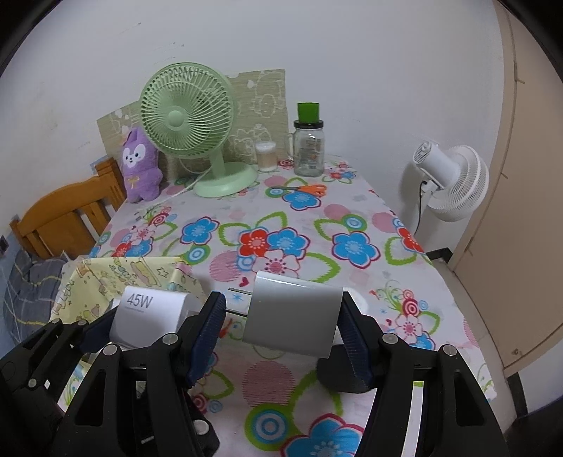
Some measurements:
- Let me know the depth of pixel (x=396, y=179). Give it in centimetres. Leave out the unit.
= 72.8
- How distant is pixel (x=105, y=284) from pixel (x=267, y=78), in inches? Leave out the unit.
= 23.6
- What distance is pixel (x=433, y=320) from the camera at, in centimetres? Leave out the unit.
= 22.5
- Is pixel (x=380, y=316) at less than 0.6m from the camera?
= Yes
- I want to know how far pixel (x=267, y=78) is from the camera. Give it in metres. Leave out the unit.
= 0.468
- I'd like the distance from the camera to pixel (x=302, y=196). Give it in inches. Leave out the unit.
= 18.2
